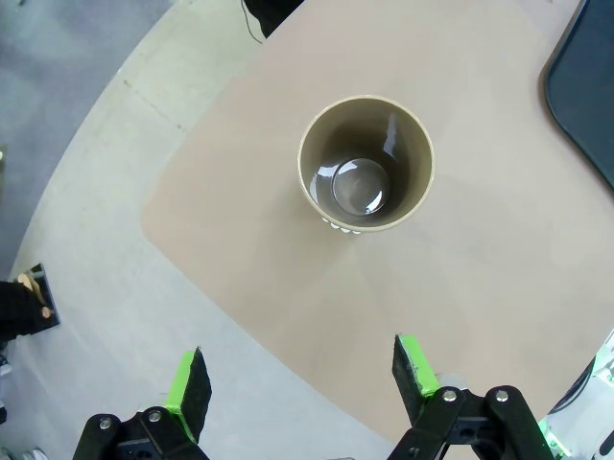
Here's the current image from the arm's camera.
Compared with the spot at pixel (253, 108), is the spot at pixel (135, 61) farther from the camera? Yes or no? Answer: yes
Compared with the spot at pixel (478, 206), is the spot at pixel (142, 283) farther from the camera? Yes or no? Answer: yes
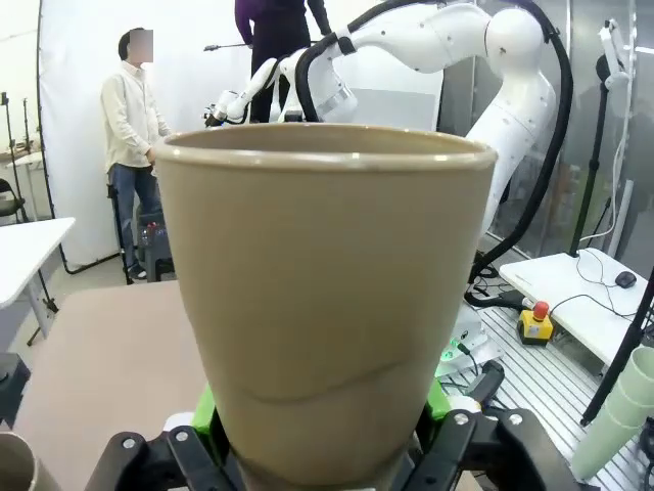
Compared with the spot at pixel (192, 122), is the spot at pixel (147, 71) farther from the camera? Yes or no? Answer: no
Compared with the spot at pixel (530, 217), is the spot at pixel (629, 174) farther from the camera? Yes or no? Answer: yes
